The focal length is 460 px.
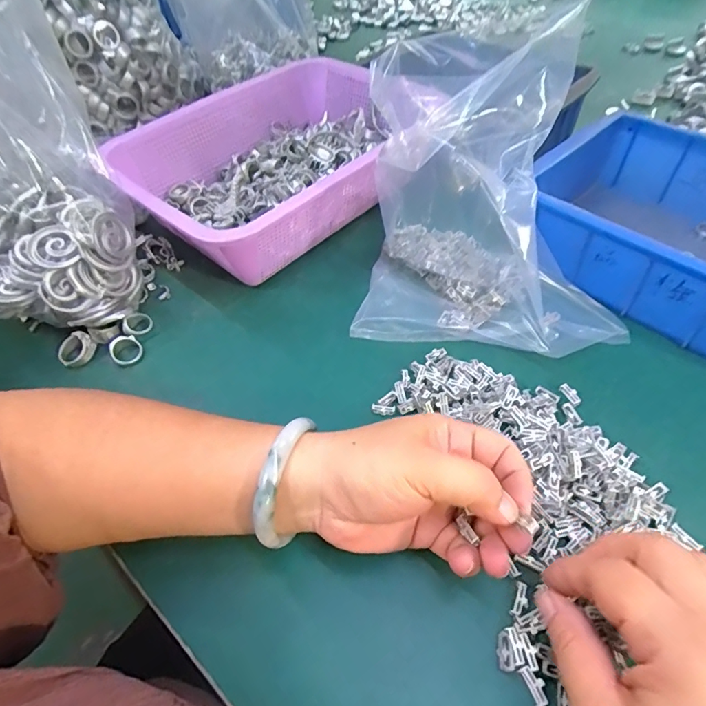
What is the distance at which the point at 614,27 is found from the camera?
0.73 m

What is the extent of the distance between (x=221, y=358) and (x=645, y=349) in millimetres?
324

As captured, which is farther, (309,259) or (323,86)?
(323,86)

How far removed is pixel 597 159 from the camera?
0.44 meters

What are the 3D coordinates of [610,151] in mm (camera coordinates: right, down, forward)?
(251, -196, 443)

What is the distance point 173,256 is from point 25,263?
12.1 centimetres

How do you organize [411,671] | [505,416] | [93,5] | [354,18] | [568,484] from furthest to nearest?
[354,18]
[93,5]
[505,416]
[568,484]
[411,671]

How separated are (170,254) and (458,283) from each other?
0.27 m

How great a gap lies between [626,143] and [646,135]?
0.057ft

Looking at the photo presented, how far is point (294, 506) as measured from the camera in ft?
0.74

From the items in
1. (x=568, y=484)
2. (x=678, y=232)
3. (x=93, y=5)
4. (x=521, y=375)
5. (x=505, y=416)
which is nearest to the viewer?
(x=568, y=484)

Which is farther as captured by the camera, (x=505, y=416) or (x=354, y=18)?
(x=354, y=18)

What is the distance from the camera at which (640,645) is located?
6.40 inches

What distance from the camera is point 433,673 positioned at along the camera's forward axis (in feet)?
0.74

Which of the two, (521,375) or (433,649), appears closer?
(433,649)

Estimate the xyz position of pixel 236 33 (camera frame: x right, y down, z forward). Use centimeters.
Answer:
(-14.1, -38.6, 54.9)

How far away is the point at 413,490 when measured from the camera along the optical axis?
0.669ft

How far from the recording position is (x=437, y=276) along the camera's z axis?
396 millimetres

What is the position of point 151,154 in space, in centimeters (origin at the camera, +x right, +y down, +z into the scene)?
(-19.5, -19.3, 44.2)

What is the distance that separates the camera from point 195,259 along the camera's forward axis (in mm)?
433

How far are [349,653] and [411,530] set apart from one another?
70mm

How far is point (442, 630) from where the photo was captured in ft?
0.77

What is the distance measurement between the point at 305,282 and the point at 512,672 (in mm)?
313
